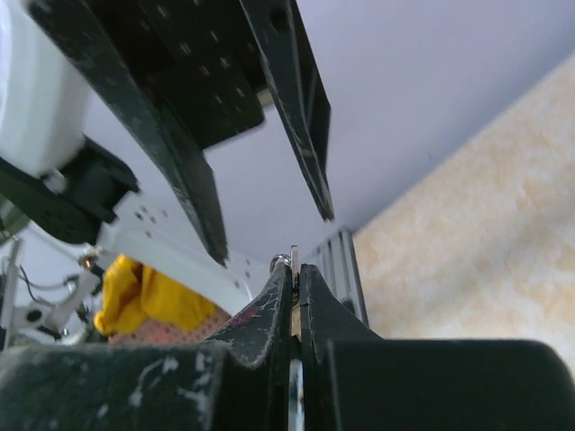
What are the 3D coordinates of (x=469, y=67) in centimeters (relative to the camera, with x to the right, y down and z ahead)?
(30.0, -24.3, 62.0)

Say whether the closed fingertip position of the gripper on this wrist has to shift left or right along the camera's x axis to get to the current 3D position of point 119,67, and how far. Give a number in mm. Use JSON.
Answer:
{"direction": "left", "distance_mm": 70}

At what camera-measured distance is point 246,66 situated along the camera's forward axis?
186 millimetres

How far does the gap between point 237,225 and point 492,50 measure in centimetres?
54.9

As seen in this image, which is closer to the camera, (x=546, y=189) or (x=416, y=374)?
(x=416, y=374)

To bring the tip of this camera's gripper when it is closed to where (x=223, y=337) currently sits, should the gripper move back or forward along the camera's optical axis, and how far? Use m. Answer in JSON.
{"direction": "back", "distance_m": 0.069}

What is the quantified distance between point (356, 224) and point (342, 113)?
0.23 m

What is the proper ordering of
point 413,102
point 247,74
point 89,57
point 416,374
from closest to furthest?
point 416,374, point 89,57, point 247,74, point 413,102

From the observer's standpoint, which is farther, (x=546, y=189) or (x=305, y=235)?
(x=305, y=235)

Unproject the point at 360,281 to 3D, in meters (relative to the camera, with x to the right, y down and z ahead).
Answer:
(0.118, 0.106, 0.618)

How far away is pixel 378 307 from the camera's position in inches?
21.13

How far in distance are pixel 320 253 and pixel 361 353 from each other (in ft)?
2.49

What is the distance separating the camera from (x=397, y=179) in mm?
721

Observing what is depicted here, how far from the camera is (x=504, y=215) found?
1.507 feet

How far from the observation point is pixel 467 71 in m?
0.62

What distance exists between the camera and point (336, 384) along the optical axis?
0.03m

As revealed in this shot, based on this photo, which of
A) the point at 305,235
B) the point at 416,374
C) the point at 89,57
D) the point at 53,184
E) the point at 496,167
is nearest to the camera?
the point at 416,374

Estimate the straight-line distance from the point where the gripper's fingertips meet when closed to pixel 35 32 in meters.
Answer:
0.27

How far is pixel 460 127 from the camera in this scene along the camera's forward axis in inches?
26.26

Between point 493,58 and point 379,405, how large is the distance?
72.2 centimetres

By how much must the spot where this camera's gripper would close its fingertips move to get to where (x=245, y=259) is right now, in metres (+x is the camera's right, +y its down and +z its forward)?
(-0.054, 0.030, 0.318)

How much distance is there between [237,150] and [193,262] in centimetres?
32.5

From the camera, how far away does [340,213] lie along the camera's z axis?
0.76 m

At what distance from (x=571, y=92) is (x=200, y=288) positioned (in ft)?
1.82

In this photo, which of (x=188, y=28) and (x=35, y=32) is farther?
(x=35, y=32)

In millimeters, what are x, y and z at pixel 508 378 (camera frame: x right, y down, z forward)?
(18, 14, 31)

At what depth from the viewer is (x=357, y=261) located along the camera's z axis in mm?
662
